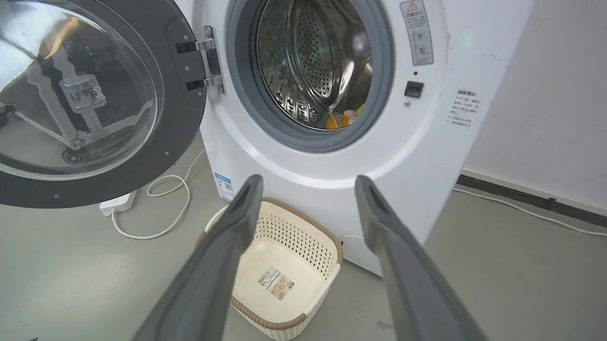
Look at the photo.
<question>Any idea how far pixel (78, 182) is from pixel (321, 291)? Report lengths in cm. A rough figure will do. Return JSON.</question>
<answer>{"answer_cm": 51}</answer>
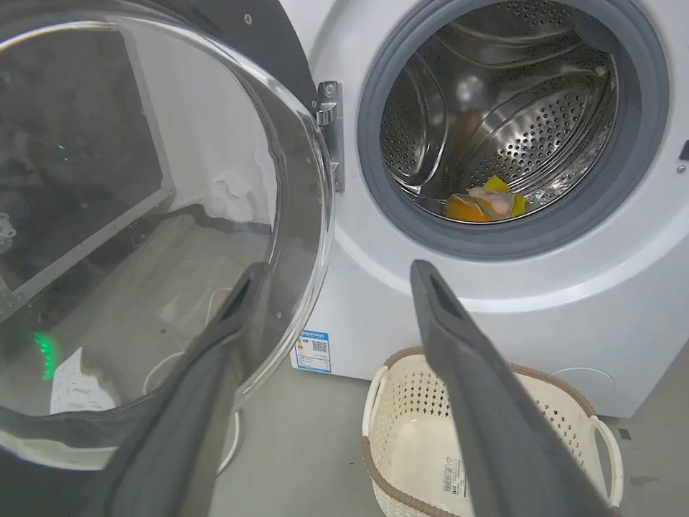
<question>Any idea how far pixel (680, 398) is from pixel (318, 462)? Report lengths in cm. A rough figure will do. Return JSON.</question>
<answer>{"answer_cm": 69}</answer>
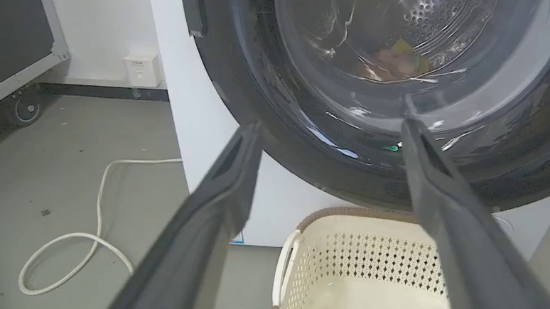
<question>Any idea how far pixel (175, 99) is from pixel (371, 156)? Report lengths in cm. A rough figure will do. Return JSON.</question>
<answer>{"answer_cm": 28}</answer>
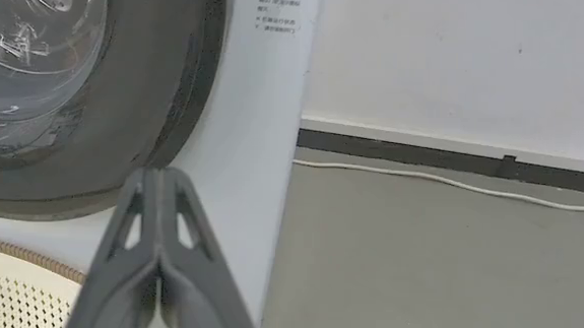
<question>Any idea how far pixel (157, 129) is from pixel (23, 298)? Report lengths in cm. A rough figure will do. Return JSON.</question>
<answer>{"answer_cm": 35}</answer>
